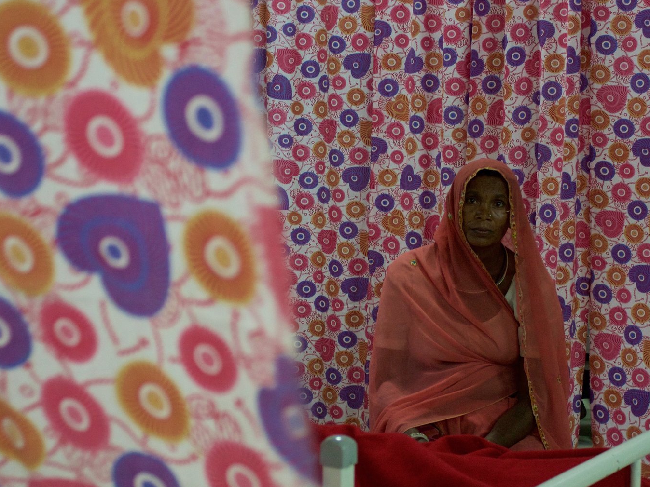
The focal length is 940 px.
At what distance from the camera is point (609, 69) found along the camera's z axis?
303cm

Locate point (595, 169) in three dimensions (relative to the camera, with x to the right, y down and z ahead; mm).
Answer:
(886, -241, 3071)

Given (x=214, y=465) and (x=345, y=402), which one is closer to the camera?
(x=214, y=465)

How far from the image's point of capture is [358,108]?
3.60 meters

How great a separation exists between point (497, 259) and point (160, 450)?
6.77ft

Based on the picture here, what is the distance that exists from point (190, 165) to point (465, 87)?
272 centimetres

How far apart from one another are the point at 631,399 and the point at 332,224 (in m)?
1.30

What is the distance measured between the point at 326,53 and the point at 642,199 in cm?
133

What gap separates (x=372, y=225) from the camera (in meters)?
3.53

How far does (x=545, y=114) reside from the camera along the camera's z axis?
10.2 ft

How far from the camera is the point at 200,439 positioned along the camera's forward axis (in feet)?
2.58

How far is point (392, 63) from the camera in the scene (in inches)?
136

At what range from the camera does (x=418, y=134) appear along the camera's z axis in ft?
11.3

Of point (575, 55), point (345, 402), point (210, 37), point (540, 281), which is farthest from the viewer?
point (345, 402)

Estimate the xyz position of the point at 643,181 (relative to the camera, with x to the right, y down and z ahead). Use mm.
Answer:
(1018, -197, 2982)

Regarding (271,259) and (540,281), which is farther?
(540,281)

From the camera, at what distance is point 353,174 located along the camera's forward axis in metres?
3.61

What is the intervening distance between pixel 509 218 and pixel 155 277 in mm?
2043

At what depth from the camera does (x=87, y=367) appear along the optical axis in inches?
32.7

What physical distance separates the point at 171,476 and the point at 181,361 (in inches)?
4.1

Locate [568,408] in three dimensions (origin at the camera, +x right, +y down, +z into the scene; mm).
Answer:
(691, 468, 2619)

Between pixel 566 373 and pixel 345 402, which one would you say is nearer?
pixel 566 373

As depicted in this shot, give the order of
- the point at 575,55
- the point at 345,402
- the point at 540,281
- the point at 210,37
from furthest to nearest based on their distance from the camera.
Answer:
the point at 345,402, the point at 575,55, the point at 540,281, the point at 210,37
